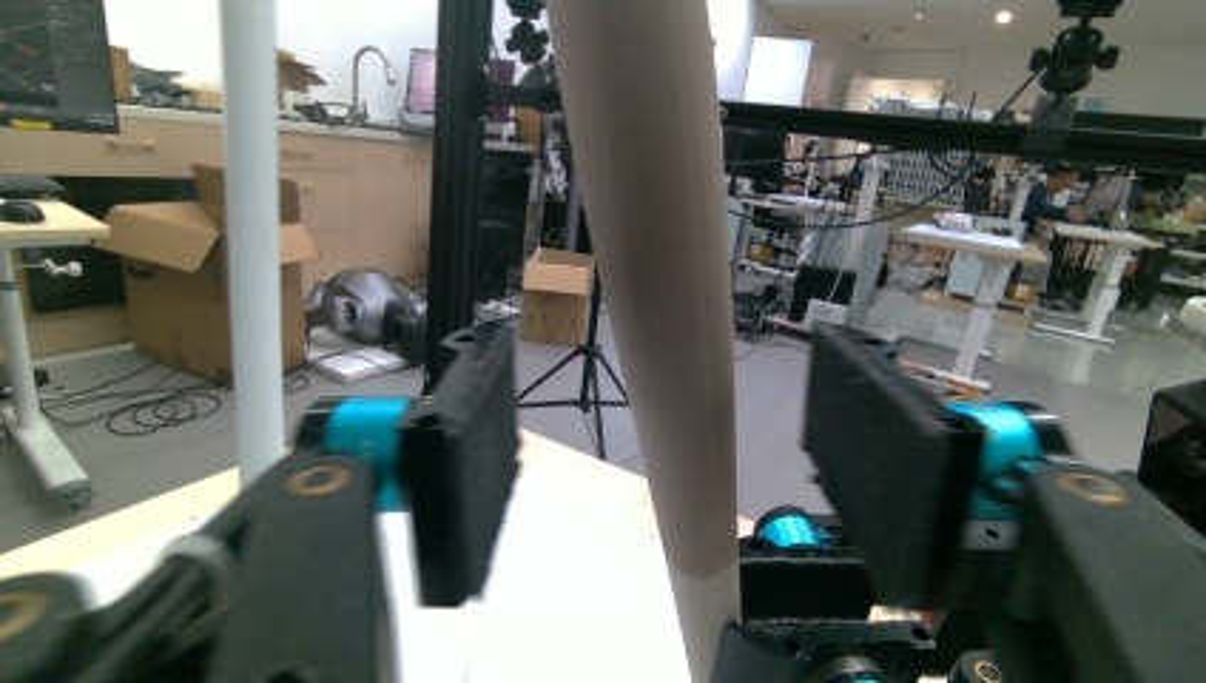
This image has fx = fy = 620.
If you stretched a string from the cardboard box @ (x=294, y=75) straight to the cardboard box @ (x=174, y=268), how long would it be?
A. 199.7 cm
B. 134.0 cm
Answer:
B. 134.0 cm
